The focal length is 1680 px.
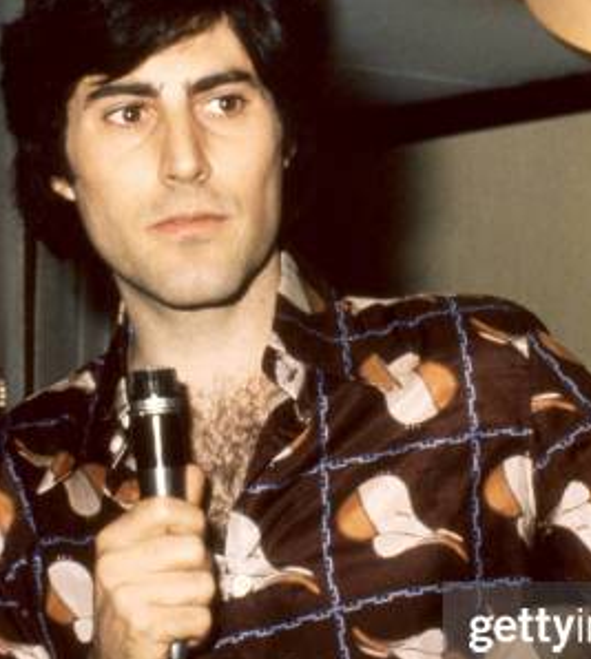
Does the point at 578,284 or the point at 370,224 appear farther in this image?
the point at 370,224

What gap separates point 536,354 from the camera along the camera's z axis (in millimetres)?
1341

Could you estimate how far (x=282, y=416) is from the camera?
135cm

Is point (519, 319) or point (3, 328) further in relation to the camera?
point (3, 328)

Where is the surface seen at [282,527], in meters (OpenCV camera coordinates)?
(-0.01, 0.16, 1.31)

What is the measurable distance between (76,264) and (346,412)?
2.62 feet

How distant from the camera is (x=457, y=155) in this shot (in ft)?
12.6

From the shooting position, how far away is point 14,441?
4.71 ft

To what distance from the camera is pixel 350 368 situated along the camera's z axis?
137 centimetres

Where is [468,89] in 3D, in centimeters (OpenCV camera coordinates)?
(39, -54, 378)

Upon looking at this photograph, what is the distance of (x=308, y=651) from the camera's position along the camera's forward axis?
1269 millimetres

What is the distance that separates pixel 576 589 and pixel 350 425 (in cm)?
23

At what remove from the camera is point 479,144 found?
3783 mm

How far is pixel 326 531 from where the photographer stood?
130 centimetres

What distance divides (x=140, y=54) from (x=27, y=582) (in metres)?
0.45

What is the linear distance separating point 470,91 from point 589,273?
56 cm

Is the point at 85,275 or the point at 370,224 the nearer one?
the point at 85,275

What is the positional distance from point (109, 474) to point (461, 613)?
32 cm

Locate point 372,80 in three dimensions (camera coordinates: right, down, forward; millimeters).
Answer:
(169, -539, 3674)

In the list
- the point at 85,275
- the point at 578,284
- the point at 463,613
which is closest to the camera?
the point at 463,613

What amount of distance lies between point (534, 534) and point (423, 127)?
2.69m

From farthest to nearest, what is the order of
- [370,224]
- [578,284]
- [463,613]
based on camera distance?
[370,224]
[578,284]
[463,613]

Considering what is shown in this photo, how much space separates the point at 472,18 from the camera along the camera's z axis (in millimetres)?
3144
